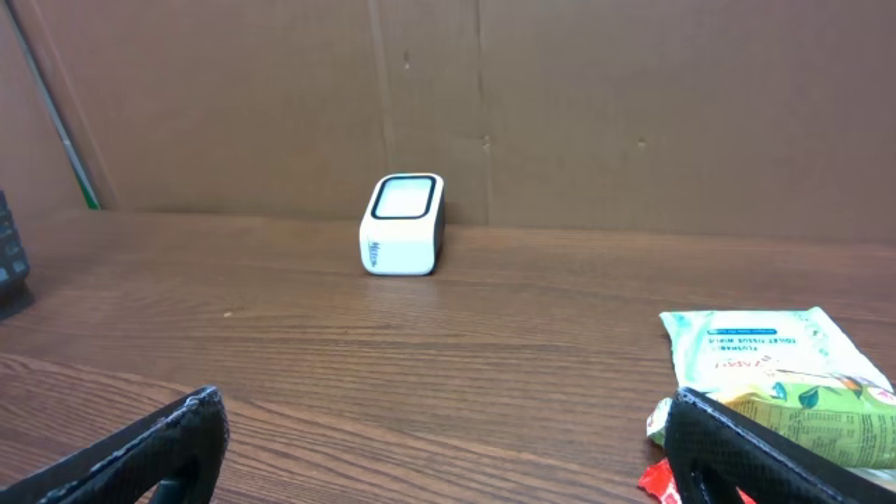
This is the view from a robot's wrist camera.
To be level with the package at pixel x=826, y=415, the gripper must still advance 11.9 centimetres.
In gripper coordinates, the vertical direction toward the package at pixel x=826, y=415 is down.
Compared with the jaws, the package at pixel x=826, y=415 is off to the right.
